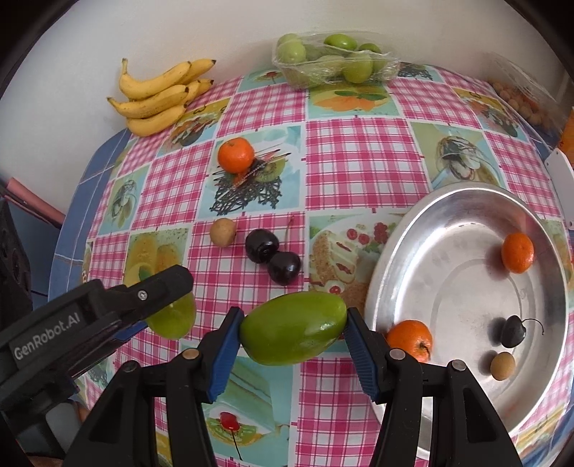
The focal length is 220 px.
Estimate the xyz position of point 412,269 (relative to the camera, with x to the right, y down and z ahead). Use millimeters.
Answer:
(97, 13, 158)

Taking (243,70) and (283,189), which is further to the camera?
(243,70)

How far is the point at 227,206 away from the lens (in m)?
0.221

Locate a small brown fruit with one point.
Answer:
(500, 365)

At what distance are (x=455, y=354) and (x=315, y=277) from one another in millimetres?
141

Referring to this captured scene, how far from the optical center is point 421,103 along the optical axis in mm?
206

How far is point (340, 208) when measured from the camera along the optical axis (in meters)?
0.191

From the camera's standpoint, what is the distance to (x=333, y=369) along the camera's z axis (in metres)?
0.152

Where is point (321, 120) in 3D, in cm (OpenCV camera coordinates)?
(3.6, -15.9, 22.8)

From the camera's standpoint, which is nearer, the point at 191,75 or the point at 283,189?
the point at 283,189

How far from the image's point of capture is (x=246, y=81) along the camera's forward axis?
0.309 m

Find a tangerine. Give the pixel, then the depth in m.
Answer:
(236, 155), 0.205 m

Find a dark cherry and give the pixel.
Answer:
(513, 331)

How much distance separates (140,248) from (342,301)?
25.7 centimetres

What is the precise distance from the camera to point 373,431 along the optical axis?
12.6 centimetres

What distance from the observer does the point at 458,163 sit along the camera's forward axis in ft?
0.574

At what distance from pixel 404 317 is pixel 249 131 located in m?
0.267

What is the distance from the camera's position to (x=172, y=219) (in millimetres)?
237

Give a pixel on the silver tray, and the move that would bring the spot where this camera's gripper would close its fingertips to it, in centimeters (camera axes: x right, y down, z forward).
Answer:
(448,205), offset (12.9, -7.6, 1.5)

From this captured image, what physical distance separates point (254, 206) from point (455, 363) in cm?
20.2

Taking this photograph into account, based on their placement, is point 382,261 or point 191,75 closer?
point 382,261
